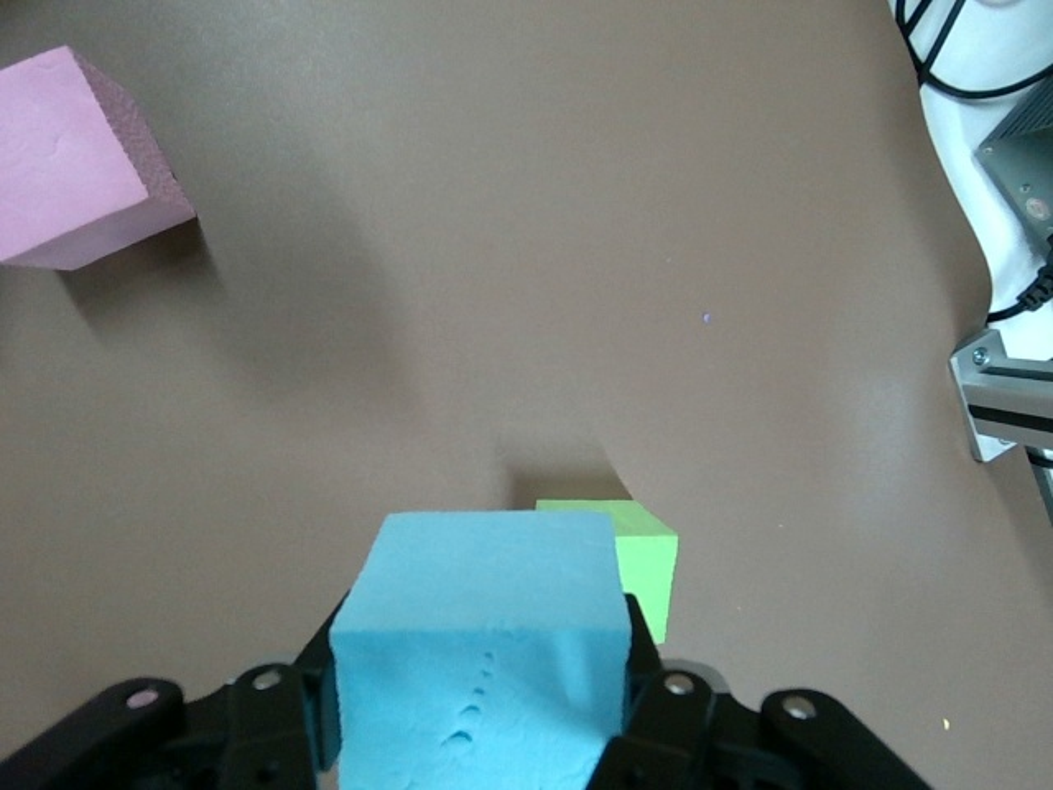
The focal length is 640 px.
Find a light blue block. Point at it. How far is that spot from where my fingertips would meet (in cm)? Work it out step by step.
Where the fingertips would meet: pixel (491, 643), depth ≈ 16.4 cm
Light blue block: pixel (481, 634), depth ≈ 12.0 cm
Ahead = object depth − fingertip depth = 12.0 − 16.4 = -4.4 cm
Right of the fingertips ≈ 0.1 cm
Down from the fingertips ≈ -1.9 cm
Distance = √(ahead² + right² + down²) = √((-4.4)² + 0.1² + (-1.9)²) = 4.8 cm
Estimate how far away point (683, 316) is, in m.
0.368
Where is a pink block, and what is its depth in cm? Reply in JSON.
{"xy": [89, 188], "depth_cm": 24.5}
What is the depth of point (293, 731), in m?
0.094
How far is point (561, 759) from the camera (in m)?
0.127
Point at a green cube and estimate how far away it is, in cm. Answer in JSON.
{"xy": [645, 542], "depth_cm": 31.6}
